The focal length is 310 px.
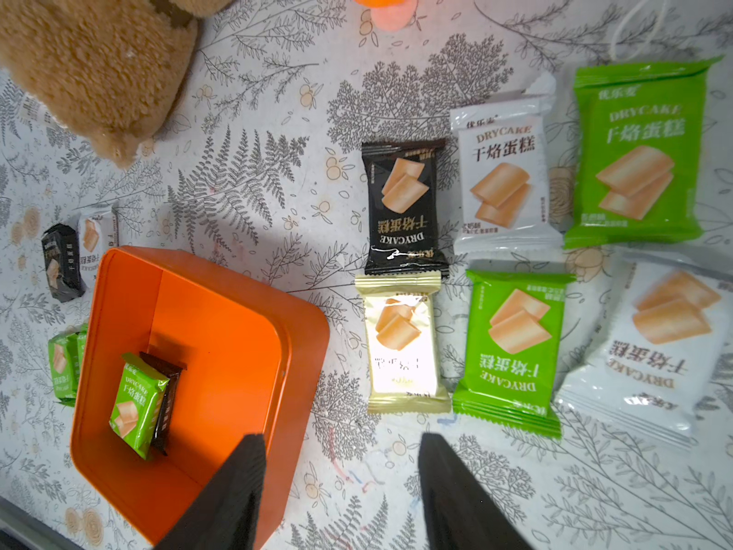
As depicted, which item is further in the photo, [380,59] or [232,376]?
[232,376]

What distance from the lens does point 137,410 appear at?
0.252 m

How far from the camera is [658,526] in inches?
6.68

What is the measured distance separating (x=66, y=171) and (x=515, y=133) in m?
0.470

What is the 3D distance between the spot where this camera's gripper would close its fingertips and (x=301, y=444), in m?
0.162

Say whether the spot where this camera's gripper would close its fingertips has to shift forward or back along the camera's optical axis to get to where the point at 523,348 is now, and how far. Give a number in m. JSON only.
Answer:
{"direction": "forward", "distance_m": 0.079}

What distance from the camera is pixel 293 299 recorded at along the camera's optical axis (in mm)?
226

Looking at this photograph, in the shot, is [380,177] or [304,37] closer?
[380,177]

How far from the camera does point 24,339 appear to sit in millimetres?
372

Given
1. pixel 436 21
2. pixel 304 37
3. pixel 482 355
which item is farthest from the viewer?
pixel 304 37

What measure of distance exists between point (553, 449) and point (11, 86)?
70.6 centimetres

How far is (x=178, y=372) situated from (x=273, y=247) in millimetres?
142

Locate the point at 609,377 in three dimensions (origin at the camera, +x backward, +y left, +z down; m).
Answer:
(-0.164, -0.120, 0.048)

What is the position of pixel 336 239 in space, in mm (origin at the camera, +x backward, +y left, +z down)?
(-226, 23, -24)

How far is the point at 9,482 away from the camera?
38.5 centimetres

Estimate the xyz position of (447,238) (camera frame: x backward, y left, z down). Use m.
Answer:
(-0.201, -0.050, -0.022)

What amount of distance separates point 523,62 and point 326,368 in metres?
0.222

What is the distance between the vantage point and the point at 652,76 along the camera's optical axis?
0.520 ft

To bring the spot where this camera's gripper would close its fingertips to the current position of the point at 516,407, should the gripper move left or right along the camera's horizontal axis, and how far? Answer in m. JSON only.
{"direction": "right", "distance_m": 0.089}

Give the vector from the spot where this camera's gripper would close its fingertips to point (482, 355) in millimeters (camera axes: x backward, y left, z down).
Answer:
(-86, -72, -8)

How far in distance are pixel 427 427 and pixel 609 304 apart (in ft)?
0.398

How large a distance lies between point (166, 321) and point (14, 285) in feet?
0.999

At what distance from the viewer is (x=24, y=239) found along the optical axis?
0.371 m

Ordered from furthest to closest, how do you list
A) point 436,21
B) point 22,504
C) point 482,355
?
point 22,504 → point 436,21 → point 482,355

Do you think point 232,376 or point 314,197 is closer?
point 314,197

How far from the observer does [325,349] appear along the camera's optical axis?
0.226 m

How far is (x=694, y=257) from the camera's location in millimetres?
164
